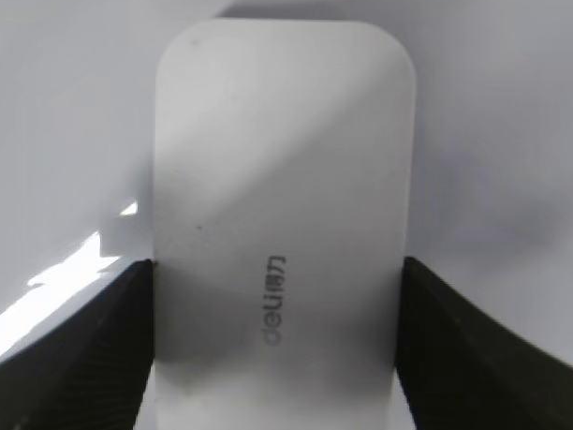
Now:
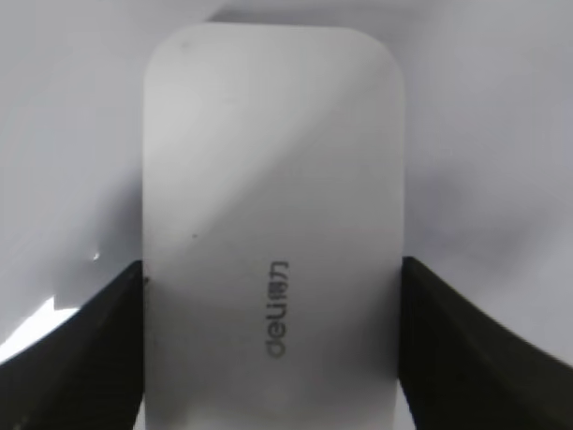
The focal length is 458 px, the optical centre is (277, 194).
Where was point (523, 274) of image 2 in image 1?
out of view
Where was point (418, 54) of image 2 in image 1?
out of view
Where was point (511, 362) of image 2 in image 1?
on the gripper
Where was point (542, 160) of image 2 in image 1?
out of view
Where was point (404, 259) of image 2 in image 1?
on the gripper
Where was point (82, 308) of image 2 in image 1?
on the gripper
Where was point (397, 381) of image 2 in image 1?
on the gripper
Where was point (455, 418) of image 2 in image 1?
on the gripper
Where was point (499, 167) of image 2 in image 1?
out of view
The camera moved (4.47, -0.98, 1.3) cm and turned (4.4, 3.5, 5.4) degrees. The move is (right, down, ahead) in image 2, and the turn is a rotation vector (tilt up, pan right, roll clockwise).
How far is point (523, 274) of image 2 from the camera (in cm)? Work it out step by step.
Match in image 1: out of view, so can't triangulate
Depth ≈ 16.2 cm
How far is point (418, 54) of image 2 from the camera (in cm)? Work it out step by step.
Match in image 1: out of view, so can't triangulate
Depth ≈ 15.0 cm
